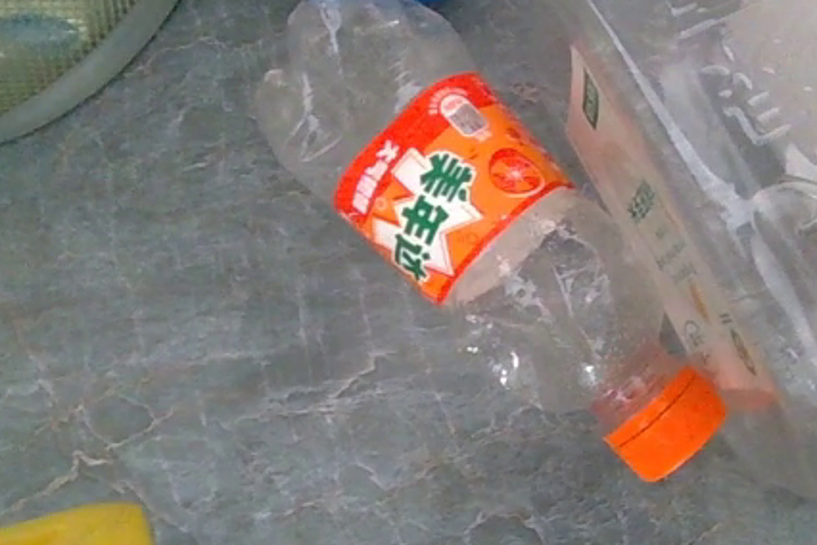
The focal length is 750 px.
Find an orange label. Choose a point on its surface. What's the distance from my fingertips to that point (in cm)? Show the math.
Where the fingertips would meet: at (490, 542), depth ≈ 9.3 cm
Orange label: at (451, 171), depth ≈ 18.5 cm
Forward = object depth - fingertip depth = 18.5 - 9.3 = 9.2 cm
Right of the fingertips ≈ -0.9 cm
Down from the fingertips ≈ -5.7 cm
Straight-line distance = sqrt(forward^2 + right^2 + down^2) = sqrt(9.2^2 + (-0.9)^2 + (-5.7)^2) = 10.9 cm
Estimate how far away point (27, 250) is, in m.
0.261
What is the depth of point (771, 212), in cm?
14.8
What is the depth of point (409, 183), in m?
0.187
